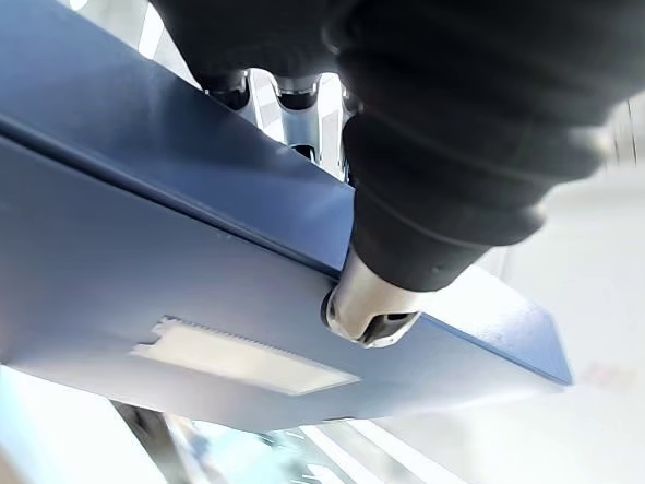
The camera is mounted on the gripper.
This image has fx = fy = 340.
1. depth from camera for point (15,255)
Answer in mm. Roughly is fine. Write numbers in words.
one hundred thirteen millimetres
2. Camera-to-point (372,415) range? Answer in mm. Roughly is fine. Write numbers in words.
two hundred forty-seven millimetres
3. Is point (503,80) nearer to the camera than point (455,251), or the other way round?
point (503,80)
4. Along the viewing direction, how far away is point (547,384)? Answer in mm. Roughly is fine. Write numbers in words.
one hundred eighty-four millimetres
